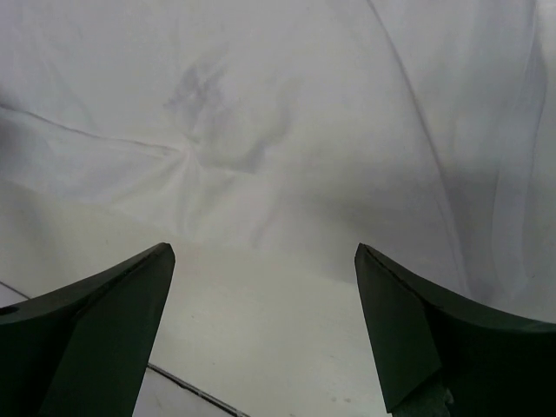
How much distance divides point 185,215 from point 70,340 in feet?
0.85

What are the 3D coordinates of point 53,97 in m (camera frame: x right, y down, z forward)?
(-0.241, -0.124, 0.360)

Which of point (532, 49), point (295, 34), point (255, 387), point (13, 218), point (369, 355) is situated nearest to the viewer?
point (532, 49)

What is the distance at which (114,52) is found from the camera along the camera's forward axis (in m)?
0.29

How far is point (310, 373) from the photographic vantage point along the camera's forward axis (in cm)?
33.4

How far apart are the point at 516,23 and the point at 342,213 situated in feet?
0.47

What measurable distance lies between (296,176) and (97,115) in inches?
8.73

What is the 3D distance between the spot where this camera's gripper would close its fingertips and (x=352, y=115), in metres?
0.12

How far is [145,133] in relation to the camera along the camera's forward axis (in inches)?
12.29

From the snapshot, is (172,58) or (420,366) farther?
(172,58)

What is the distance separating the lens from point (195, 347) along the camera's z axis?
423mm

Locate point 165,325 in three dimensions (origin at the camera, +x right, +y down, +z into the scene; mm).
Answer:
(-145, 143, 435)

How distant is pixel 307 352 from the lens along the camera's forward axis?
324 mm

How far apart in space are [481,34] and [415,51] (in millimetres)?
31

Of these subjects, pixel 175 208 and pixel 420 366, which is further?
pixel 175 208

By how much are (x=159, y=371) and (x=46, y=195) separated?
0.29 meters

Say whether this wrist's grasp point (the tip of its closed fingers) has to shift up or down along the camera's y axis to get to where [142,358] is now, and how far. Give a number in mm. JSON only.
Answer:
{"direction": "down", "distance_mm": 33}

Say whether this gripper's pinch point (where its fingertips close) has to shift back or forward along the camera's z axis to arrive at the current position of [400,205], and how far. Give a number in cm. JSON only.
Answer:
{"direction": "forward", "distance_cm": 7.4}

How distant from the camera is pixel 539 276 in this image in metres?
0.20

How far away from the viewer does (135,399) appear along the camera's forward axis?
0.11m

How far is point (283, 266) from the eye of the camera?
29.5cm

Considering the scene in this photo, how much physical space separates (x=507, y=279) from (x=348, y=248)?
102 mm

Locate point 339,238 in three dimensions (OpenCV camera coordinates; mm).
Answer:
(46, 19, 257)

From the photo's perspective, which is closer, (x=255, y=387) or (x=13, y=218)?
(x=255, y=387)

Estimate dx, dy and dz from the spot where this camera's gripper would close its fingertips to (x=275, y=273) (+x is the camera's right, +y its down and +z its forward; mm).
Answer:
(4, 36, 153)

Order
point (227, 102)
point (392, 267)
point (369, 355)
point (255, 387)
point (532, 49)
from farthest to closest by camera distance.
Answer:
point (255, 387), point (369, 355), point (227, 102), point (532, 49), point (392, 267)

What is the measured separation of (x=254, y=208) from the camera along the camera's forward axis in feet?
0.93
